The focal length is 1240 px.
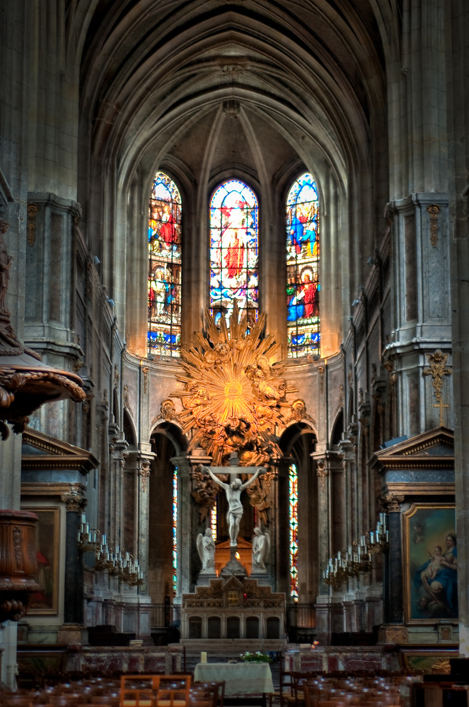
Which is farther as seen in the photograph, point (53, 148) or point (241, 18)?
point (241, 18)

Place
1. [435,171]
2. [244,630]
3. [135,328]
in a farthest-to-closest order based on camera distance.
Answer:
[135,328] > [244,630] > [435,171]

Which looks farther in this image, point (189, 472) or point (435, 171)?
point (189, 472)

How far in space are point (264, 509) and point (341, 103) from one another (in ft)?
41.6

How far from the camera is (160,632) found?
123 ft

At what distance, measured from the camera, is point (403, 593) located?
20.7m

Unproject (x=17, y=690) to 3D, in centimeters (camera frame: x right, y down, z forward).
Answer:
(-219, 339, 1245)

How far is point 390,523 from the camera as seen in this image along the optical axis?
68.9ft

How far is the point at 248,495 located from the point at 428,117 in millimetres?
16708

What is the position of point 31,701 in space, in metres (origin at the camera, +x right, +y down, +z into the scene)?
(-1.74, 2.98, 10.60)

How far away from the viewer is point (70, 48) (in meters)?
27.4

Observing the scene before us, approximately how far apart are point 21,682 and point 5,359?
6.92 m

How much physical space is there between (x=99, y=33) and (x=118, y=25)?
77 centimetres

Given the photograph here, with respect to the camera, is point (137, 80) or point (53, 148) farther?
point (137, 80)

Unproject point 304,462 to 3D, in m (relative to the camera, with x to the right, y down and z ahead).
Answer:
(2.29, 3.57, 40.56)

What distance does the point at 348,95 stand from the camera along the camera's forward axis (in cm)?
3303

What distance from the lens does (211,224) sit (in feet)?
137

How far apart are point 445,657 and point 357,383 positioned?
13474 millimetres

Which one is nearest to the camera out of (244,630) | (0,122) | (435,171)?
(0,122)

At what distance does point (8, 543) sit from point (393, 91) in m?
17.9

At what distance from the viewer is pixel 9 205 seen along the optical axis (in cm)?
1833

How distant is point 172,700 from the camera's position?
11242 mm

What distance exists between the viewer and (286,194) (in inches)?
1623
